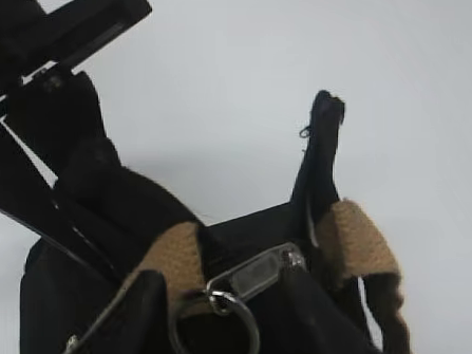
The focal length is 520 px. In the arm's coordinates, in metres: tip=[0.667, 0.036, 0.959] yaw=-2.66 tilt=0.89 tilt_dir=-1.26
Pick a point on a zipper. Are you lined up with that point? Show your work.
Zipper: at (253, 275)
Going straight down, the gripper lands at: (207, 329)
Gap right in the image ≈ 0.011 m
Gap up in the image ≈ 0.013 m
Image right, in the arm's axes = (cos(yaw), sin(yaw)) = (cos(-2.66), sin(-2.66)) = (-0.886, -0.463)
Image up, in the arm's axes = (-sin(yaw), cos(yaw)) = (0.463, -0.886)
Move = gap right × image right + gap up × image up = 0.011 × (-0.886, -0.463) + 0.013 × (0.463, -0.886) = (-0.004, -0.017) m
Target = tip + move = (0.667, 0.036) + (-0.004, -0.017) = (0.663, 0.019) m
Length of the move = √((-0.004)² + (-0.017)²) = 0.017 m
Lined up (within 0.02 m)? 0.017 < 0.02, so yes
